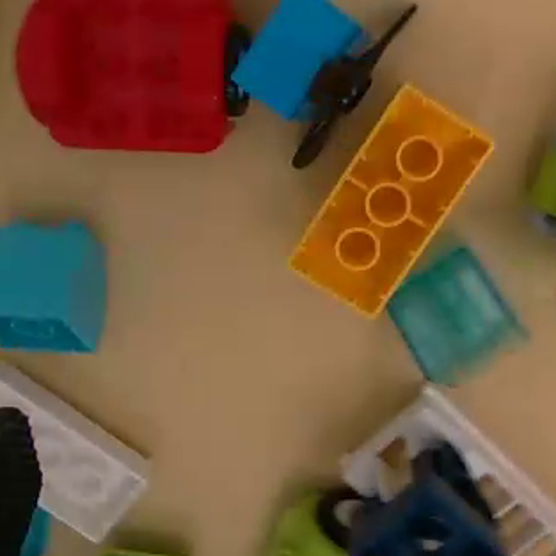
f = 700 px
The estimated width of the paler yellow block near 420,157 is 3 cm.
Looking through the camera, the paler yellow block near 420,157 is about 20 cm away.
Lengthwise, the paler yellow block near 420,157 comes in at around 6 cm.
